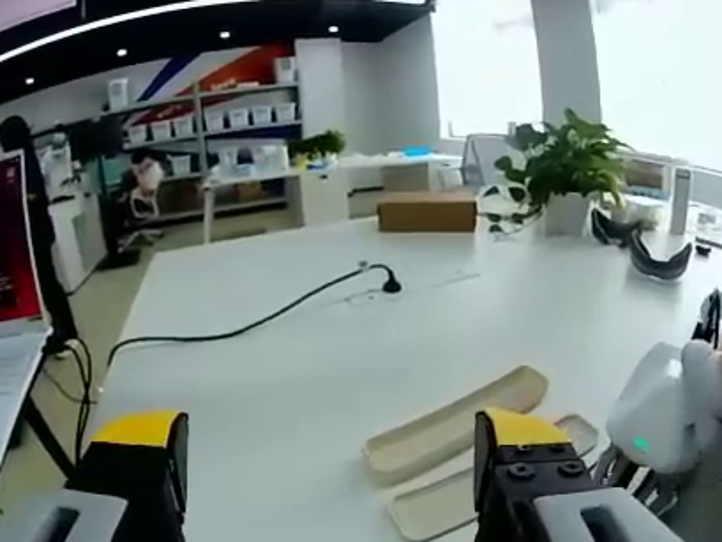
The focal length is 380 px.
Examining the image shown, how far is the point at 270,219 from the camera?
4.828 meters

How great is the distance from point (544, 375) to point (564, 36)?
339.2 centimetres

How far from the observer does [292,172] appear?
324.7 cm

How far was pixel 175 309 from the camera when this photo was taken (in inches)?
28.11

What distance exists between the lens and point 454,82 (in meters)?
4.283

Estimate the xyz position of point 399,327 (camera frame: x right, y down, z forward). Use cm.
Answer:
(6.4, 9.4, 61.4)

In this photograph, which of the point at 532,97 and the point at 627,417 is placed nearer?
the point at 627,417

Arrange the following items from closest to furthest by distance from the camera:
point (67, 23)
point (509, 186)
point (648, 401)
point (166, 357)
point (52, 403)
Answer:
point (648, 401), point (166, 357), point (509, 186), point (52, 403), point (67, 23)

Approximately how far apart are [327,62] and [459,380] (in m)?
6.302

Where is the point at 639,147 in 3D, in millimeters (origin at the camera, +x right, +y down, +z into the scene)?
(2201, -914, 2202)

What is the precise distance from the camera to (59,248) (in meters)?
2.691

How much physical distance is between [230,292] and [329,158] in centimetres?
299.9

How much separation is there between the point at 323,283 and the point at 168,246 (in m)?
4.104

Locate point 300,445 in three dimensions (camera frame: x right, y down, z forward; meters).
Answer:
(-0.065, 0.194, 0.379)

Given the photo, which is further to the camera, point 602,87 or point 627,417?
point 602,87

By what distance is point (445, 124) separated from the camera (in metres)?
4.639

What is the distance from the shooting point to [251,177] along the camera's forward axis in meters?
3.291

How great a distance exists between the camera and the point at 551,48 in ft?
8.722

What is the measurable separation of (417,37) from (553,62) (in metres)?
2.759

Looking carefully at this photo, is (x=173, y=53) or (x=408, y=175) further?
(x=173, y=53)

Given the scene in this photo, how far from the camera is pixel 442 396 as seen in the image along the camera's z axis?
44.4 centimetres

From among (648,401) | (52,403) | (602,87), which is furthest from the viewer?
(602,87)

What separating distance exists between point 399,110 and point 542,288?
5610 mm
